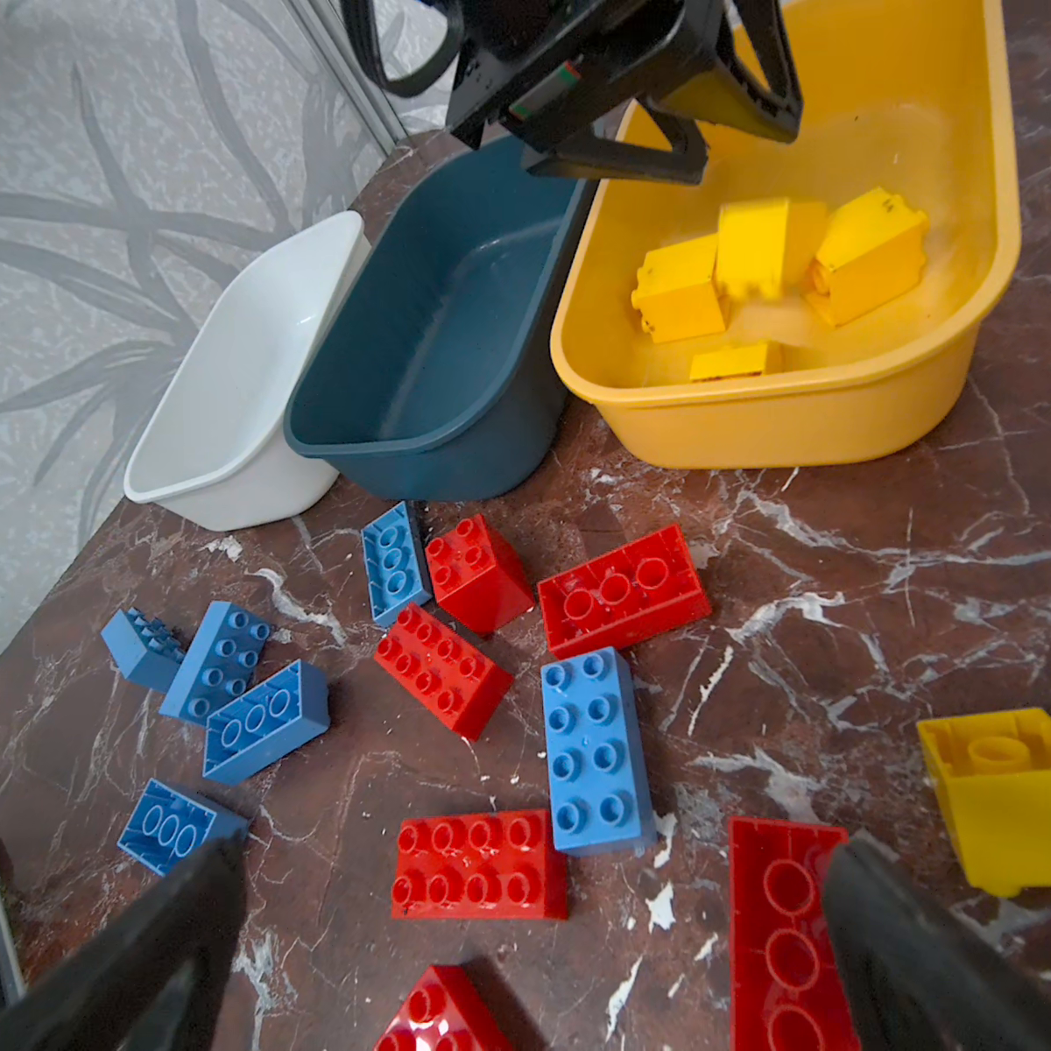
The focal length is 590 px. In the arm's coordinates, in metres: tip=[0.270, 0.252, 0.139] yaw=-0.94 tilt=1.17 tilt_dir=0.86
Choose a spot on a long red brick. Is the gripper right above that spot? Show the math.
Long red brick: at (786, 939)
Spot straight below the gripper: (713, 933)
Gap right in the picture: about 0.024 m
Gap up in the picture: about -0.004 m
Picture right, in the arm's axes = (cos(yaw), sin(yaw)) = (cos(-0.94), sin(-0.94)) = (0.590, -0.808)
Picture up, in the arm's axes = (-sin(yaw), cos(yaw)) = (0.808, 0.590)
Move = gap right * picture right + gap up * picture up = 0.024 * (0.590, -0.808) + (-0.004) * (0.808, 0.590) = (0.011, -0.022) m
New position = tip + move = (0.270, 0.252) + (0.011, -0.022) = (0.281, 0.230) m
Length of the move = sqrt(0.011^2 + (-0.022)^2) = 0.025 m
Lined up (within 0.02 m)? 0.025 >= 0.02, so no
